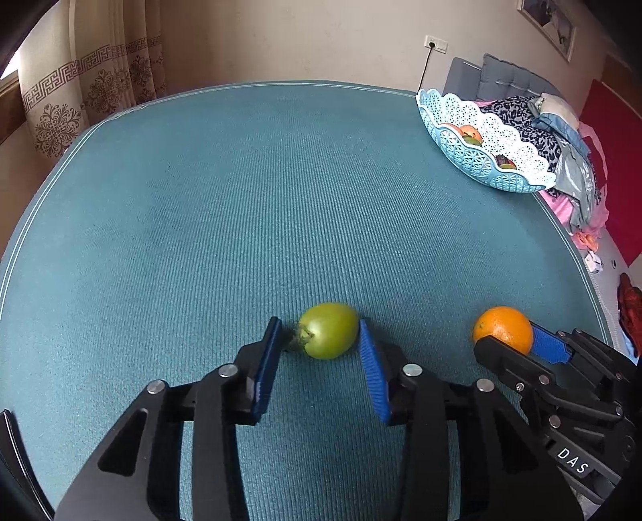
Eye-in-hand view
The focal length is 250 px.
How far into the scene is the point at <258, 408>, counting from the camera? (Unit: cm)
6.9 cm.

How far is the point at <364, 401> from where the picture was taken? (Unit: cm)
11.4 cm.

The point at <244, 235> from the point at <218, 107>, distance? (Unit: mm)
261 mm.

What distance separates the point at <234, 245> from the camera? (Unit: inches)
6.2 in.

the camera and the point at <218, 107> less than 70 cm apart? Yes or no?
Yes.

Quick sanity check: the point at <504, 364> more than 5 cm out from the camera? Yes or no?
Yes.

